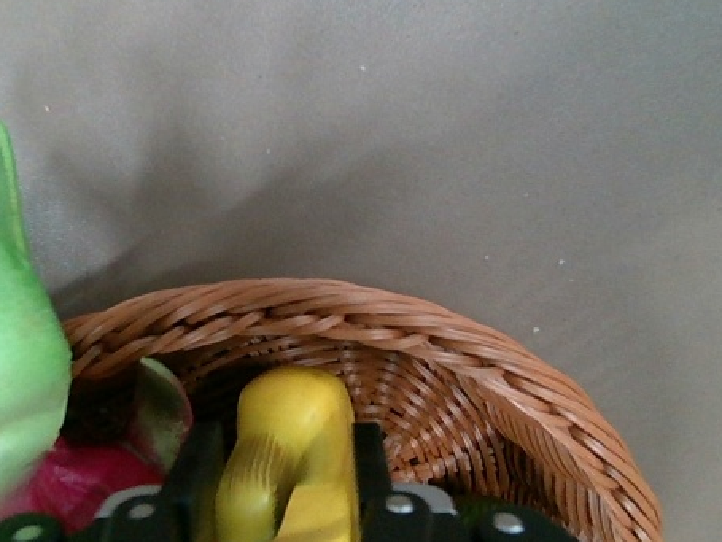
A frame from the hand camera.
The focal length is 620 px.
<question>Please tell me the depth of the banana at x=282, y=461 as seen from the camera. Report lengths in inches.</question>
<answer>5.6 inches.</answer>
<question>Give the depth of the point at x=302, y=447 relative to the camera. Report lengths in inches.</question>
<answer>6.1 inches.</answer>
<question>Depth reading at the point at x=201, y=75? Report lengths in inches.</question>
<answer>8.1 inches.</answer>
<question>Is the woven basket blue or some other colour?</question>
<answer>Brown</answer>
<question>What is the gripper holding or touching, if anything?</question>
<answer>It has a smooth yellow object between its jaws.</answer>
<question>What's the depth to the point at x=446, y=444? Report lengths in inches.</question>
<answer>9.5 inches.</answer>
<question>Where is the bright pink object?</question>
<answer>In the woven basket</answer>
